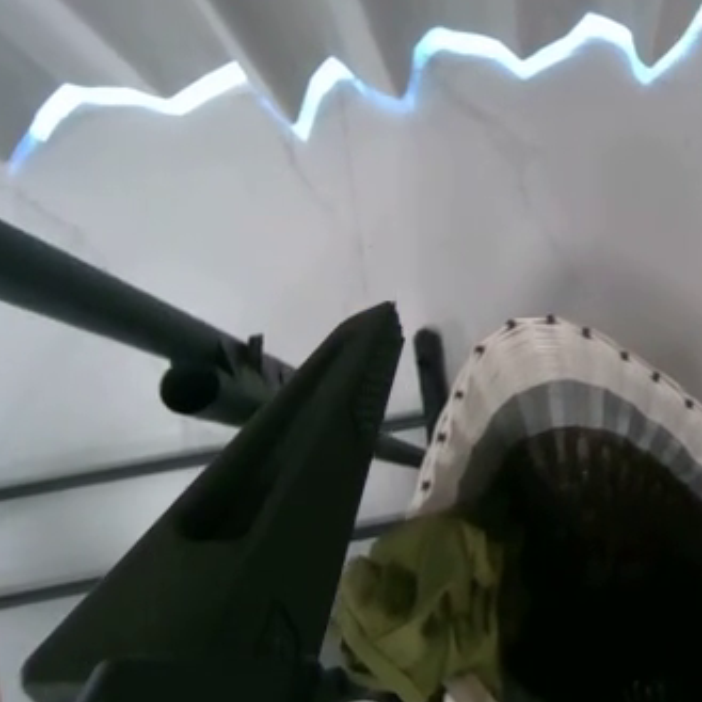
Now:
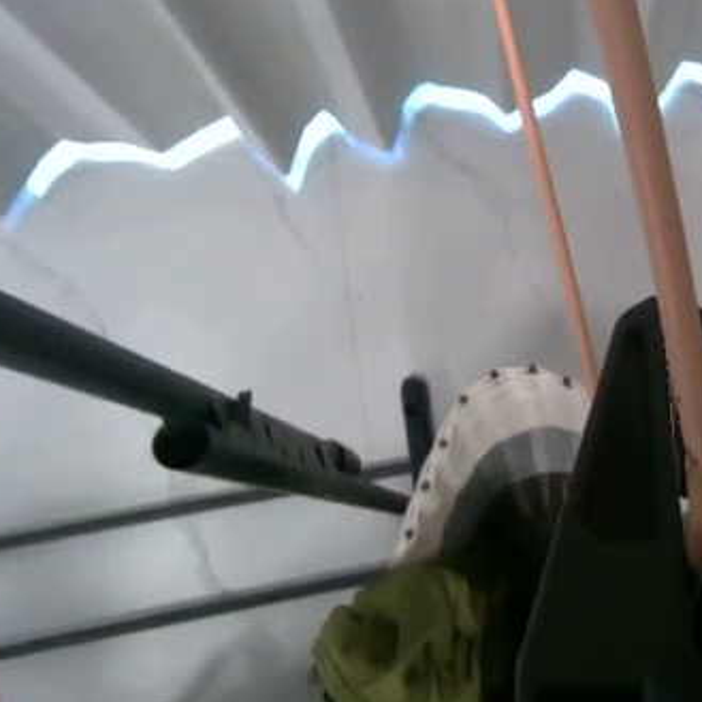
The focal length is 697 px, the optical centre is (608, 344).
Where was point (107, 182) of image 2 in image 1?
[112, 127]
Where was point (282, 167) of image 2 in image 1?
[290, 114]
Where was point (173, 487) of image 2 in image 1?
[188, 438]
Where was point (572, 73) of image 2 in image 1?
[589, 16]
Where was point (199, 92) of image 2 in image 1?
[203, 34]
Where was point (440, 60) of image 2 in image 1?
[453, 3]
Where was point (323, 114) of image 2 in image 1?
[331, 60]
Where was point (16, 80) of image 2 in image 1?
[13, 18]
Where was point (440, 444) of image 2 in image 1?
[456, 396]
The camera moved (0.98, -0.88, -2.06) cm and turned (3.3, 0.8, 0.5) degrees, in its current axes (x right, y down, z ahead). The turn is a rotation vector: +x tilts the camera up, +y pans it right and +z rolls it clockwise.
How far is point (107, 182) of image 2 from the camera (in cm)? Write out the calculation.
Match in image 1: (112, 127)
Lens distortion: small
Without the rotation = (112, 127) rotated by (-3.3, -0.8, -0.5) degrees = (104, 173)
Parallax in y = 173 - 182 = -9 px, too small to triangulate
Estimated depth ≈ 111.1 cm
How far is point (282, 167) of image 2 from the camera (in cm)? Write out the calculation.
Match in image 1: (290, 114)
Lens distortion: small
Without the rotation = (290, 114) rotated by (-3.3, -0.8, -0.5) degrees = (282, 159)
Parallax in y = 159 - 167 = -8 px, too small to triangulate
Estimated depth ≈ 112.8 cm
